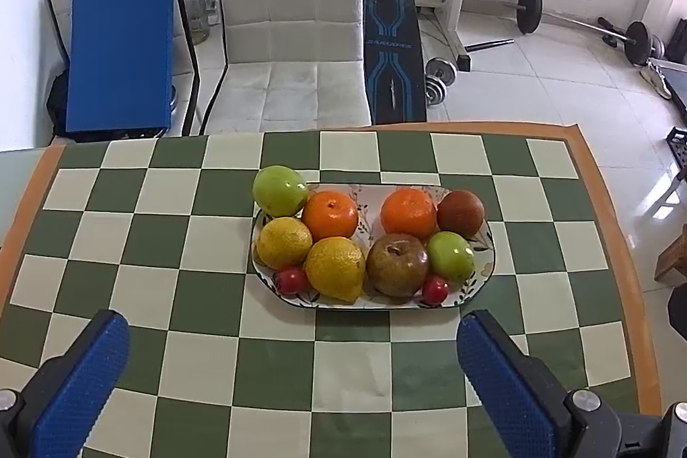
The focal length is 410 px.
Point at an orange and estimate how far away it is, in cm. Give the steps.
Position in the image: (409, 212)
Edges: (382, 207), (436, 217)
Size in pixels = √((436 - 382)² + (217 - 207)²) = 55 px
Real size ≈ 6.2 cm
Depth = focal length × real size / size in pixels = 410 × 6.2 / 55 = 46.2 cm
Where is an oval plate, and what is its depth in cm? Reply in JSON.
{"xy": [368, 196], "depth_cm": 49.2}
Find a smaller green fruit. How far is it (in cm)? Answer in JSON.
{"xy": [450, 254], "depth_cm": 40.0}
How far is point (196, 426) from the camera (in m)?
0.36
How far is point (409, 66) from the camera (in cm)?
157.2
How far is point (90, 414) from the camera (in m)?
0.08
